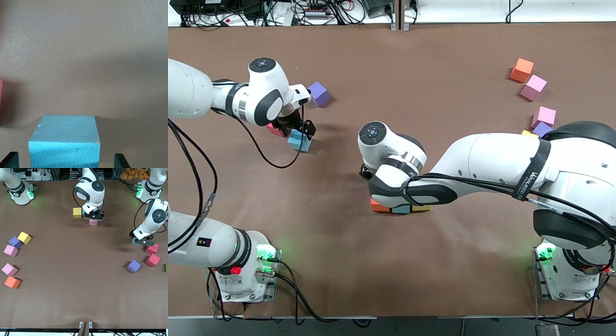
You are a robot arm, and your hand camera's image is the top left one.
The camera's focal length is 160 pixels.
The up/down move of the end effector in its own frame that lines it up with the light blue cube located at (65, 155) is 2.0 centimetres up.
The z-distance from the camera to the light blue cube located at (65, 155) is 13.2 centimetres.
